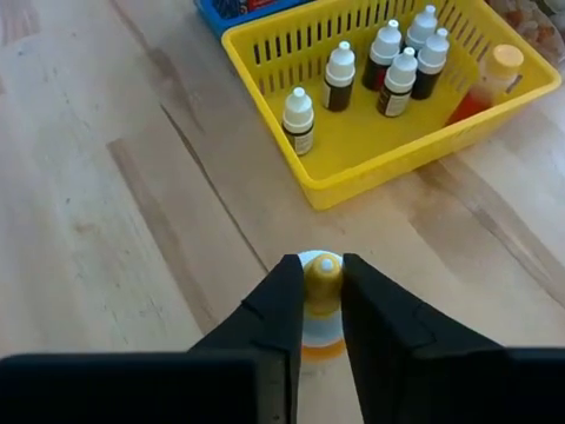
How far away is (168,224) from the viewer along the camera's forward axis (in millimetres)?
227

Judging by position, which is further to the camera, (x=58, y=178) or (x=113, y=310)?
(x=58, y=178)

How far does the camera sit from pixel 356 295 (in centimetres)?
8.5

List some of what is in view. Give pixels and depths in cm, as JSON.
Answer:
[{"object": "yellow-white cap", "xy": [323, 271], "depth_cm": 10.3}]

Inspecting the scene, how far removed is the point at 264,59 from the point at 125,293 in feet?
0.517

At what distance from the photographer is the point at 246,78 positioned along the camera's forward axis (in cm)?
19.8

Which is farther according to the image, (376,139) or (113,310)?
(376,139)

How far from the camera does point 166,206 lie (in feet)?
0.760

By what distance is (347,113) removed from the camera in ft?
0.841

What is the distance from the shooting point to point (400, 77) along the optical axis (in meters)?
0.226

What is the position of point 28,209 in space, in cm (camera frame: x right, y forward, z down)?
(-15.2, 23.2, -0.2)

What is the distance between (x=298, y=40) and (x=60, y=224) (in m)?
0.181

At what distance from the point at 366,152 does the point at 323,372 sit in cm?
13.4

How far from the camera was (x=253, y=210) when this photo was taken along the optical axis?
0.753ft

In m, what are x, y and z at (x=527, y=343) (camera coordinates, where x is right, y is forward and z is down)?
(0.127, 0.194, 0.068)

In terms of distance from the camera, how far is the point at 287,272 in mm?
92

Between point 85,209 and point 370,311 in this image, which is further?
point 85,209

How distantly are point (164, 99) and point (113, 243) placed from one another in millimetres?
107
